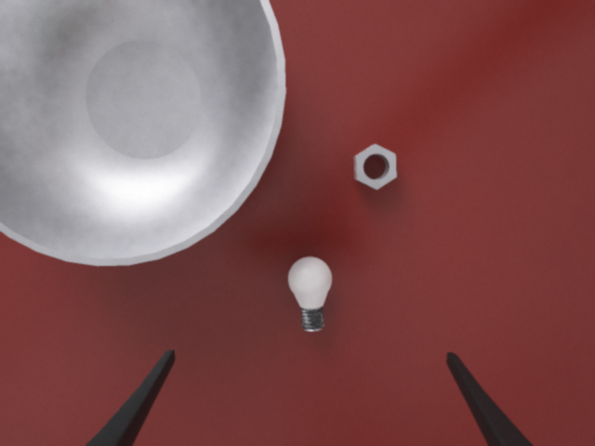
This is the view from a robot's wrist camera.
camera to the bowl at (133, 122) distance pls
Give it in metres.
0.219 metres.

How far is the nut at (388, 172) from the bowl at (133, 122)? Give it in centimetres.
12.9 centimetres.

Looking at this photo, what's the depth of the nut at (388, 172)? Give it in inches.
8.4 inches.

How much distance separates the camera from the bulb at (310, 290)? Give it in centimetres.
21.1 centimetres.

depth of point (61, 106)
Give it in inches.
8.5 inches.

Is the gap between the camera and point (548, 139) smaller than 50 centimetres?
Yes.

